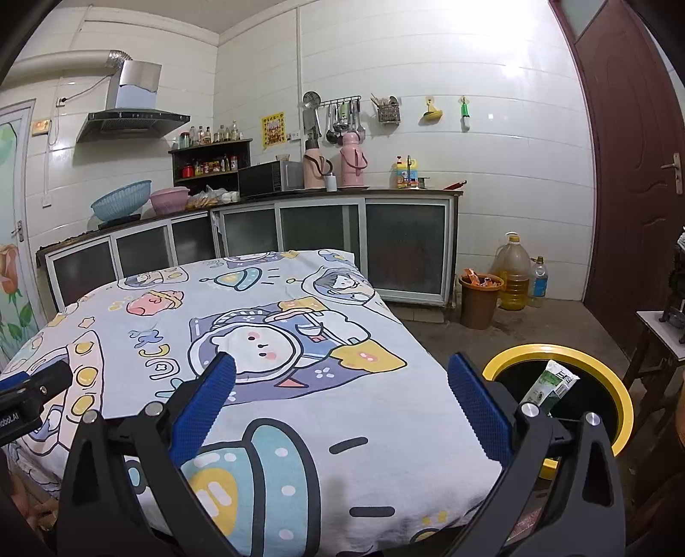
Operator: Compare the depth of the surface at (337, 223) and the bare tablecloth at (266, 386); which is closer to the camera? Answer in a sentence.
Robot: I'd say the bare tablecloth at (266, 386).
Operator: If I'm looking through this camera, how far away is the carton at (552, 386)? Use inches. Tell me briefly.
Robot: Close to 11.0 in.
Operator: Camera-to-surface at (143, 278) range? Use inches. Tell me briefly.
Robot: Roughly 25.8 in.
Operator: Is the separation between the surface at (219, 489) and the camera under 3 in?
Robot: No.
